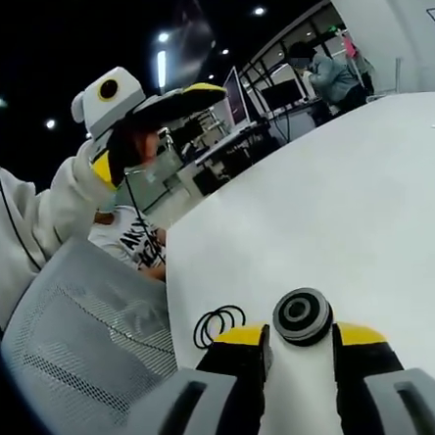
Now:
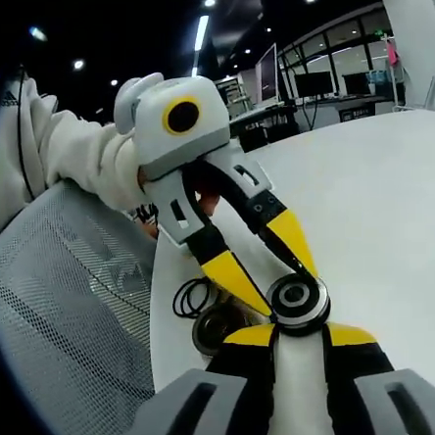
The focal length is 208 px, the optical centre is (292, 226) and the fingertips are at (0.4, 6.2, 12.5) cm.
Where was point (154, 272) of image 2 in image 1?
[169, 312]
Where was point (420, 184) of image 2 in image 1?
[400, 174]
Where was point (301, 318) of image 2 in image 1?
[305, 330]
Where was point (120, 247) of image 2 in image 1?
[131, 295]
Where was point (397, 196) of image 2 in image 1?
[379, 192]
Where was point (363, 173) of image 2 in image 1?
[344, 176]
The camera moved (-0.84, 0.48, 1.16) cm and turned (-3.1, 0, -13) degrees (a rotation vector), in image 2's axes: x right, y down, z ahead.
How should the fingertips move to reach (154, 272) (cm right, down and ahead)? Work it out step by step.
Match in image 1: (169, 312)
Lens distortion: too large to triangulate
Estimated depth ~ 20.9 cm
Right of the camera ~ -16.9 cm
Down from the camera ~ 5.6 cm
From the fingertips = (right, down, depth) - fingertips = (-16.9, 5.6, 20.9) - (0.4, 6.2, 12.5) = (-17.3, -0.6, 8.4) cm
Between the fingers? no
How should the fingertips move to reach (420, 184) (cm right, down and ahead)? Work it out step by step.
Match in image 1: (400, 174)
Lens distortion: too large to triangulate
Estimated depth ~ 22.9 cm
Right of the camera ~ 16.6 cm
Down from the camera ~ -5.5 cm
From the fingertips = (right, down, depth) - fingertips = (16.6, -5.5, 22.9) - (0.4, 6.2, 12.5) = (16.2, -11.7, 10.4) cm
Between the fingers? no
